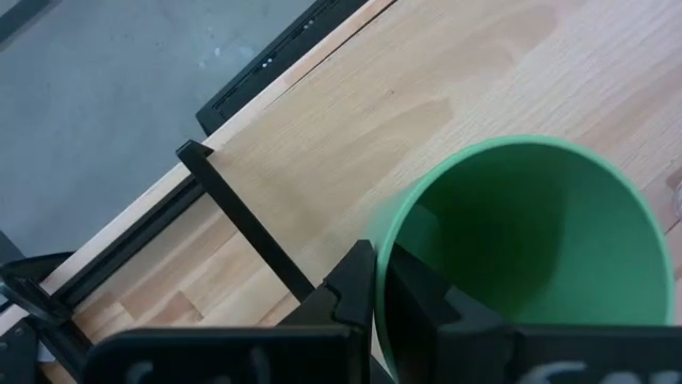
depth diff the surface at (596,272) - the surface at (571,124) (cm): -11
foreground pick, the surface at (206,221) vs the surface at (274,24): surface at (206,221)
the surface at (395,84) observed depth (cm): 22
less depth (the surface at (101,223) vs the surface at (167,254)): surface at (167,254)
